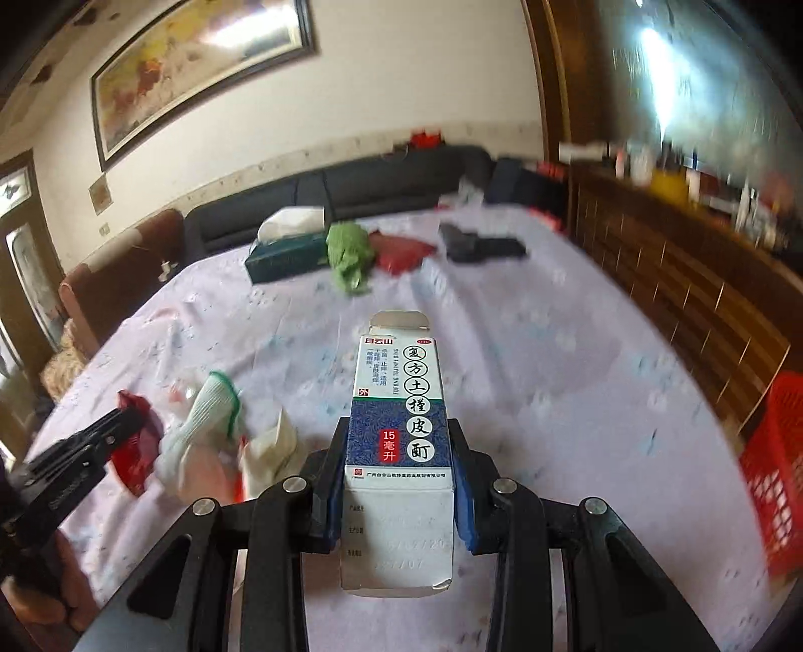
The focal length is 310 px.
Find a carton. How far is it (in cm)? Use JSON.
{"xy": [397, 537], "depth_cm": 7.9}
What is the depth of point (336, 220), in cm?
139.0
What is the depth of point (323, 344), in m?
0.315
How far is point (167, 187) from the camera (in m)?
1.491
